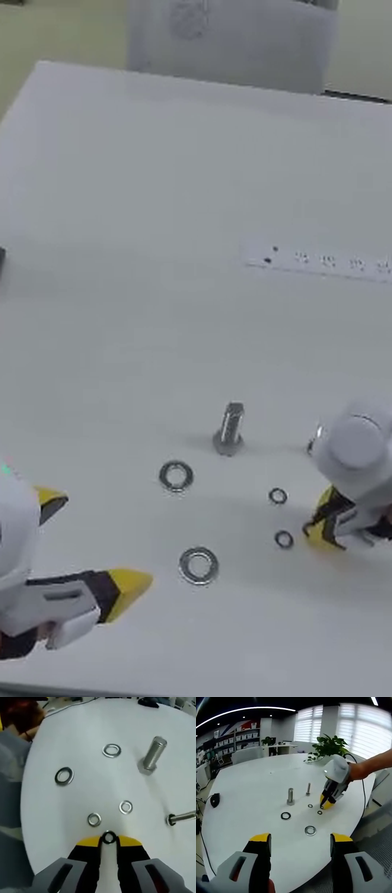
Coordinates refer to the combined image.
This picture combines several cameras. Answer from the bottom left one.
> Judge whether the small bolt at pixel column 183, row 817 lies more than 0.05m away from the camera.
Yes.
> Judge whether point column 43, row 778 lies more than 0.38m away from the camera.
No.
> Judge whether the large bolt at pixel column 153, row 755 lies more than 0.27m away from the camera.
No.
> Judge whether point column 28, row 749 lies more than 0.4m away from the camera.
No.
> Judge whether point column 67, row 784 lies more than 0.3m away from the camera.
No.
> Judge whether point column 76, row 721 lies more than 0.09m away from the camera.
Yes.
